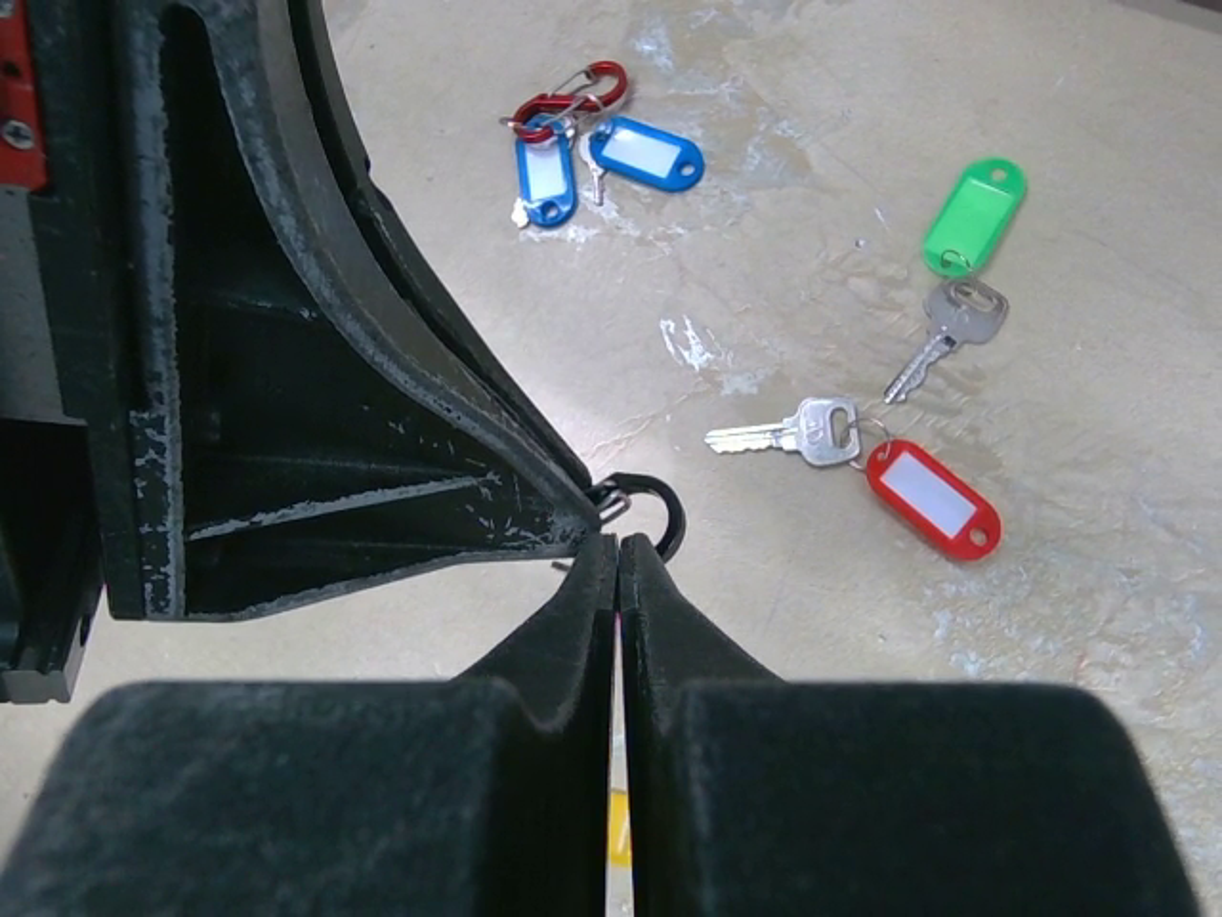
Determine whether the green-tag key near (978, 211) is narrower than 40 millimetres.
Yes
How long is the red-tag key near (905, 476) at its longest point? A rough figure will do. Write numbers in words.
Forty-nine millimetres
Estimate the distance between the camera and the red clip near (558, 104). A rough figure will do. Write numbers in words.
Three hundred seven millimetres
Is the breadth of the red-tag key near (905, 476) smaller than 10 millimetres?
No
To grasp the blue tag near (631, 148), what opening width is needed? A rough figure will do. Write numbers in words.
Twenty-three millimetres
